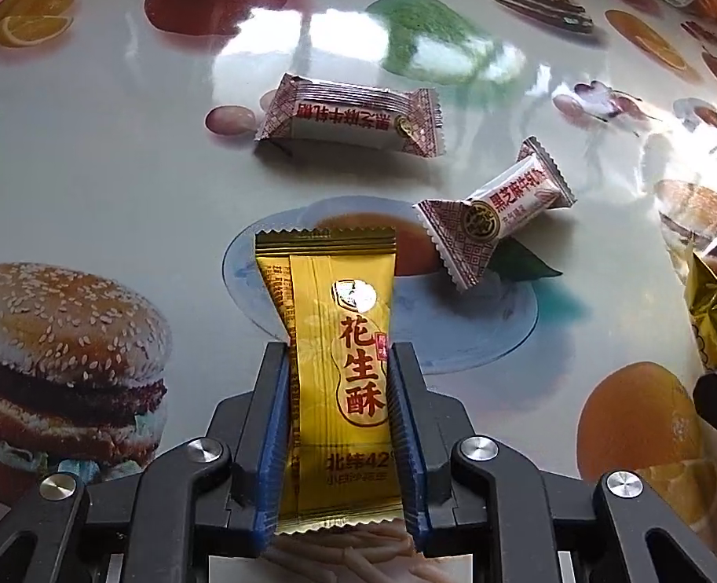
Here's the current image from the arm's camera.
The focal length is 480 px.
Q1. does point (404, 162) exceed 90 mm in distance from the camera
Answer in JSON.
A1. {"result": true}

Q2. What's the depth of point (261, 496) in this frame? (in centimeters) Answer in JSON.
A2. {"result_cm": 7.5}

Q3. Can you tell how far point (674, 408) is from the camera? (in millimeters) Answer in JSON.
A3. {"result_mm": 158}

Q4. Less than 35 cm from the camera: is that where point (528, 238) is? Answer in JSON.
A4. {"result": true}

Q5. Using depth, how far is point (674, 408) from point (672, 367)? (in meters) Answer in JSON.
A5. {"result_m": 0.018}

